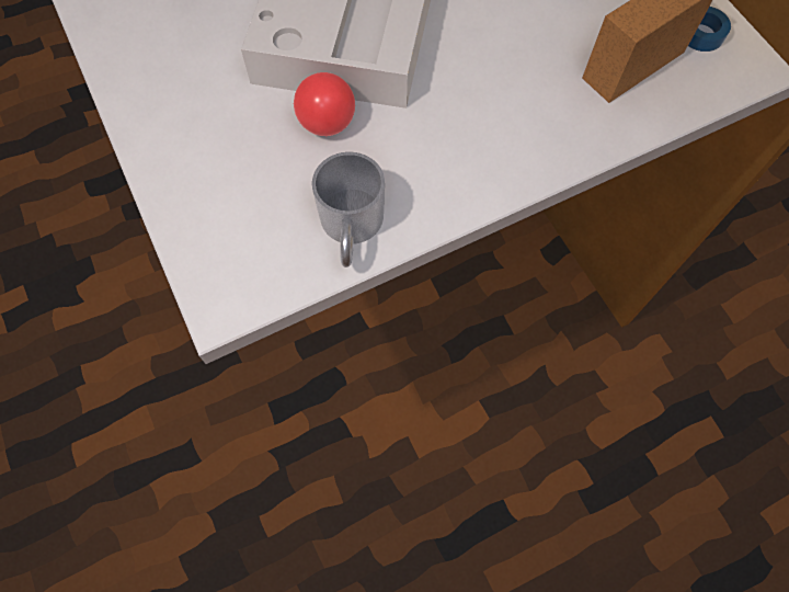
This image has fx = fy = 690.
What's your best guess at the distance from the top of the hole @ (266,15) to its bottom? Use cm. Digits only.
0.8
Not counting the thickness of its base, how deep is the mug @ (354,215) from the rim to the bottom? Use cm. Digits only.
6.1
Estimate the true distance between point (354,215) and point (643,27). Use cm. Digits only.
36.0
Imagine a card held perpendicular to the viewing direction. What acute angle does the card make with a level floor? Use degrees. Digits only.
23
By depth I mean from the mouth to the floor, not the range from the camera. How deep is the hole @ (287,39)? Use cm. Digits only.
0.8
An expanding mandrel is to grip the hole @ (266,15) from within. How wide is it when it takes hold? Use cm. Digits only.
1.6
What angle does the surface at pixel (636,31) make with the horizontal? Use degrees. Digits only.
1
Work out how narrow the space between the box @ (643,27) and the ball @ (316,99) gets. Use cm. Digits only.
26.9
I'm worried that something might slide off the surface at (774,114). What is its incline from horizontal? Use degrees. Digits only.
90
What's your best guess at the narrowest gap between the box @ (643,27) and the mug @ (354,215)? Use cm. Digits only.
28.7
